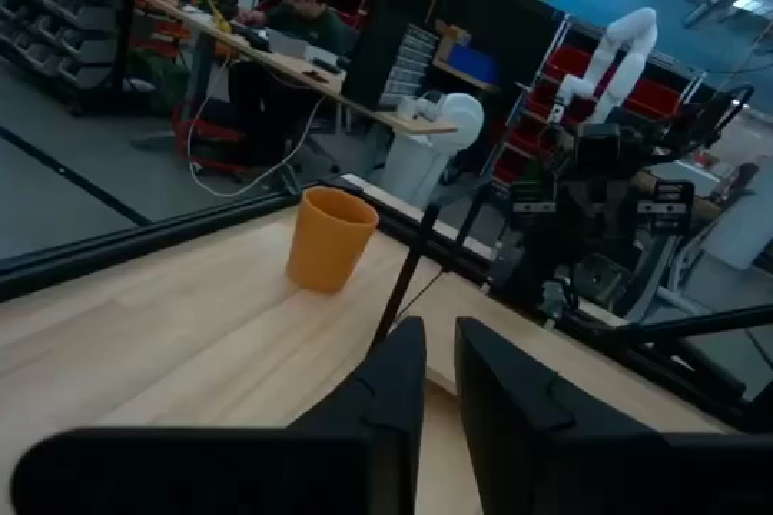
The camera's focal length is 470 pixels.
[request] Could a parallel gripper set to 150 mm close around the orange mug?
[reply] yes
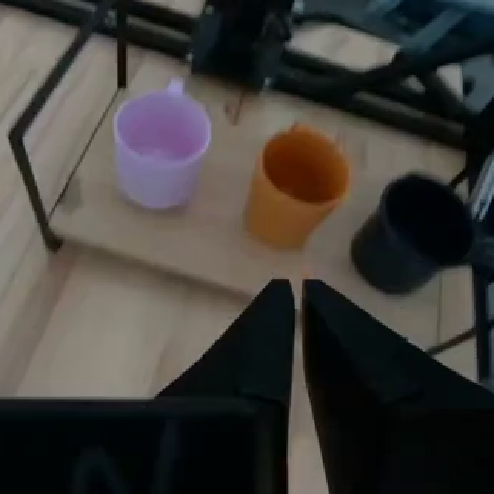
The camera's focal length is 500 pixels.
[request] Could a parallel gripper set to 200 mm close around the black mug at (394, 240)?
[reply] yes
